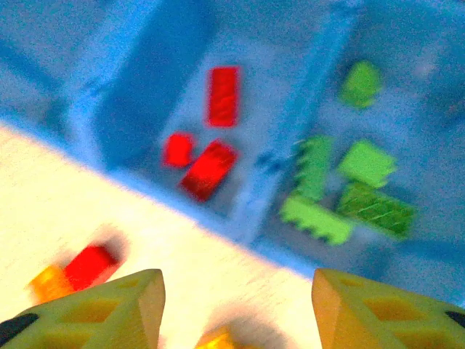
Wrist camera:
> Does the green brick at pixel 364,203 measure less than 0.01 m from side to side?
no
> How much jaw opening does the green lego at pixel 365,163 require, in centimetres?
4.1 cm
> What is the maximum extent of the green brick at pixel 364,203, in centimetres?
6.6 cm
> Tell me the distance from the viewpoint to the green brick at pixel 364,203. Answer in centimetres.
26.9 cm
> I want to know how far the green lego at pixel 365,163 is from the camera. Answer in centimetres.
26.7 cm
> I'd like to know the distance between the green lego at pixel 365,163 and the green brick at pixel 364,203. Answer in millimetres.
38 mm
